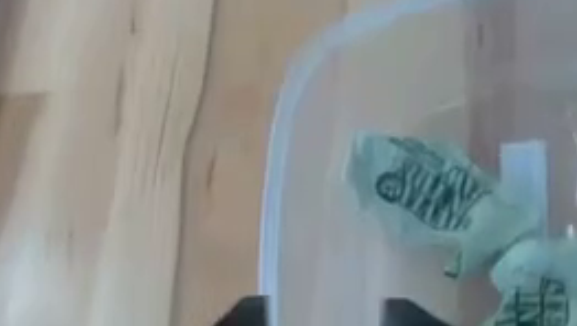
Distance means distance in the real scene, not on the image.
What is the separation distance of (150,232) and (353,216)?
3.07 inches

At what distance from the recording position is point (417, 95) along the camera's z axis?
218mm

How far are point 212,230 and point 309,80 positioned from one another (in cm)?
5.9

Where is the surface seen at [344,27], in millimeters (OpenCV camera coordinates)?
(18, -44, 238)

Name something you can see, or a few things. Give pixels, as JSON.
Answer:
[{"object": "clear tub", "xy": [432, 71]}]

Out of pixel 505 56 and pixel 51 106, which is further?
pixel 51 106

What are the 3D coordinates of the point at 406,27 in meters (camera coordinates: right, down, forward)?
(0.036, -0.042, 0.227)

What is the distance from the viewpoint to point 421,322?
9.5 cm

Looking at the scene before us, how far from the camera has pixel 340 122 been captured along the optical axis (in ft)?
0.749

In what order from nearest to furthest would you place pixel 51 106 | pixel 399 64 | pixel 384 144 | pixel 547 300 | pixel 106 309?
pixel 547 300 < pixel 384 144 < pixel 399 64 < pixel 106 309 < pixel 51 106

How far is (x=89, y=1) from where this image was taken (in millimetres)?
303

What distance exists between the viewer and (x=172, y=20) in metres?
0.276

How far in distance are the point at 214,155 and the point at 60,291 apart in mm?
80

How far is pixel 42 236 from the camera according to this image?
10.85 inches

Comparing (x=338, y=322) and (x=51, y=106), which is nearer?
(x=338, y=322)

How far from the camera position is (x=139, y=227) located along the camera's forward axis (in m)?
0.254

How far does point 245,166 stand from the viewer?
0.788 feet

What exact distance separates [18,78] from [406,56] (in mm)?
177
